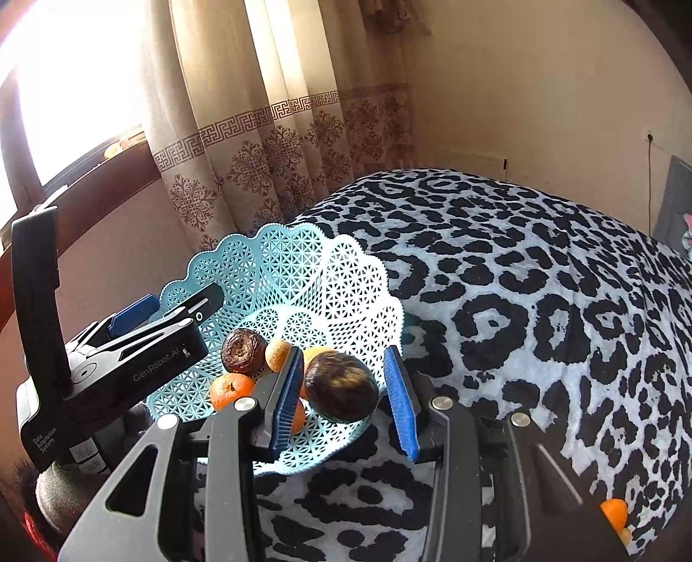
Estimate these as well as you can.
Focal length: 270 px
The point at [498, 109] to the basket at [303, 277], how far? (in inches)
~57.8 inches

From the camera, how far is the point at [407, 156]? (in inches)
~56.7 inches

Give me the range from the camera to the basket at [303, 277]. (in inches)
~10.0 inches

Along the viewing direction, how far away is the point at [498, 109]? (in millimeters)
~1004 millimeters

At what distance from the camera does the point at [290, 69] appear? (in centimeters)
~58.9 centimeters

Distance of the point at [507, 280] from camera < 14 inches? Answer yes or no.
yes

